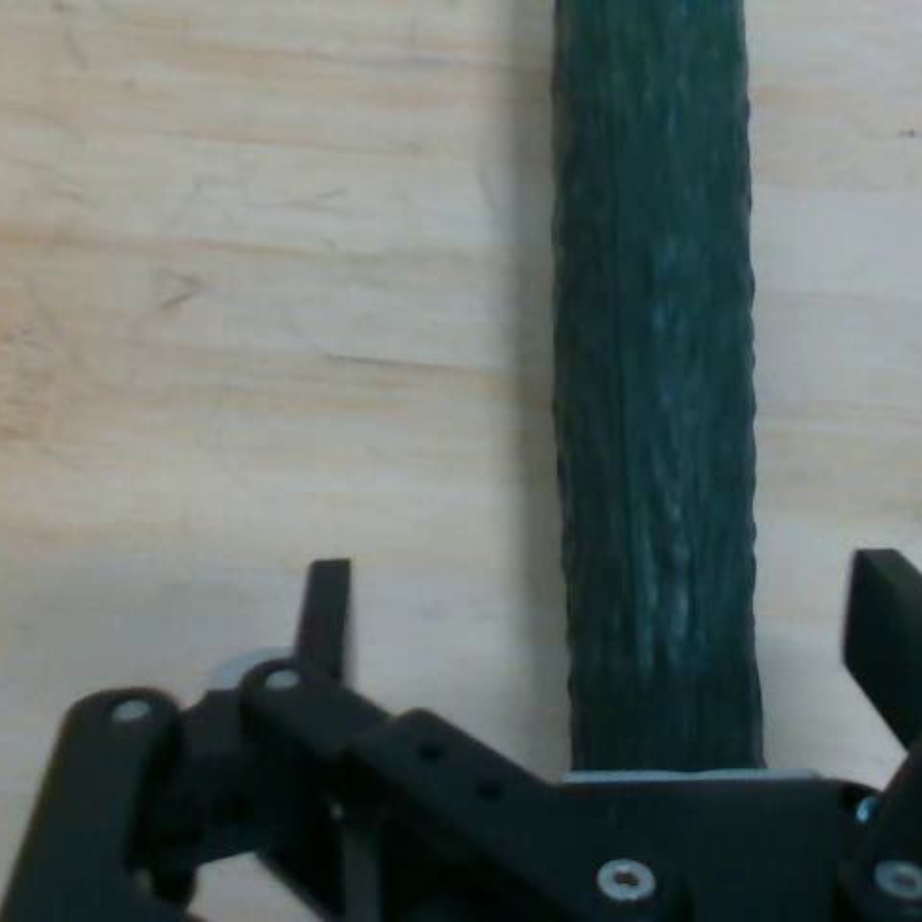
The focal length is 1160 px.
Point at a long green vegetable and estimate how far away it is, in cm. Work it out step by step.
Pixel: (652, 77)
Endpoints: (555, 386), (751, 382)
Apparent size = √((751 − 555)² + (386 − 382)²) = 196 px
Physical size ≈ 3.6 cm
Depth = focal length × physical size / apparent size = 1160 × 3.6 / 196 = 21.3 cm
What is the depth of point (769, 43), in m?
0.266
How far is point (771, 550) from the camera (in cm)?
23.8
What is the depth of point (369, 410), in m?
0.247
